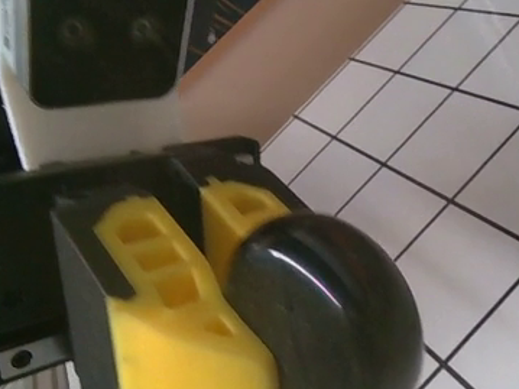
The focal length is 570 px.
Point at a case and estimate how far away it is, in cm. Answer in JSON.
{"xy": [330, 321], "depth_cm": 10.5}
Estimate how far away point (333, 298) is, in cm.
10.4
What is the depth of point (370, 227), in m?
0.496
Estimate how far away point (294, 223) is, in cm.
11.5
